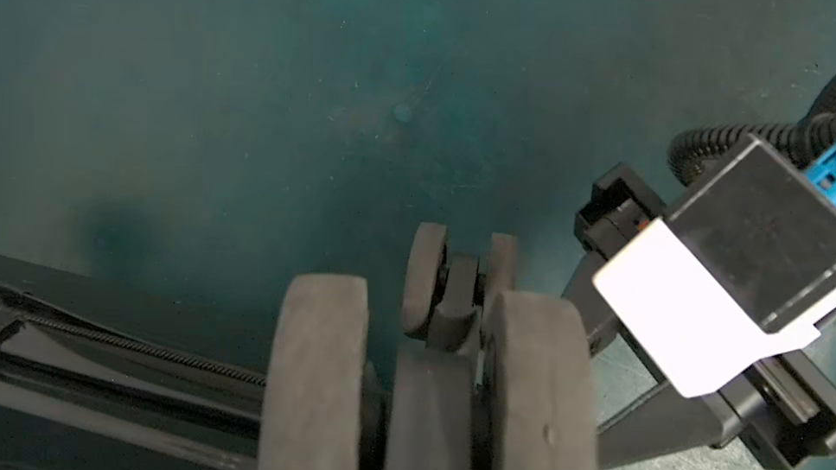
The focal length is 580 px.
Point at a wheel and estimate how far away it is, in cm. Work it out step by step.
Position in the image: (316, 365)
Edges: (257, 457), (359, 466)
Apparent size = √((359 − 257)² + (466 − 457)²) = 102 px
True size ≈ 1.3 cm
Distance from the camera = focal length × true size ÷ apparent size = 580 × 1.3 ÷ 102 = 7.4 cm
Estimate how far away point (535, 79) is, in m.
0.426
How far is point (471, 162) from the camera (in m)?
0.415
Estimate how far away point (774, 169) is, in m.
0.109
